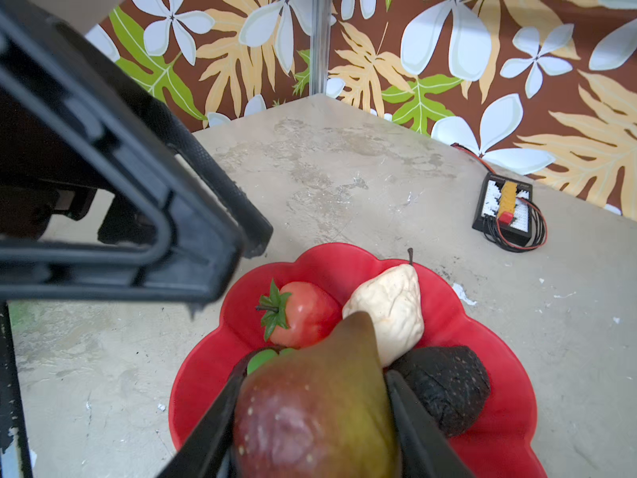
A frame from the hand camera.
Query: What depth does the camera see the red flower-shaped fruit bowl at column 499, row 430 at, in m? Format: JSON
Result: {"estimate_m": 0.192}
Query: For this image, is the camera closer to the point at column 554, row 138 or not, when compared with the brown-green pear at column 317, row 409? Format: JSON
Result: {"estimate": false}
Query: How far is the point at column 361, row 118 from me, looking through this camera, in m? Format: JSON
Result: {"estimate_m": 0.649}
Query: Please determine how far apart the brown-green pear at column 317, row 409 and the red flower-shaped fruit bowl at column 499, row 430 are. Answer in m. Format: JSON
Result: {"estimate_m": 0.198}
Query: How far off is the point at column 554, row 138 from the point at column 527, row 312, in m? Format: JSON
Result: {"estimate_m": 0.348}
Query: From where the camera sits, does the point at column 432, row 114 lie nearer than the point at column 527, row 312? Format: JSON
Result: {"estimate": false}
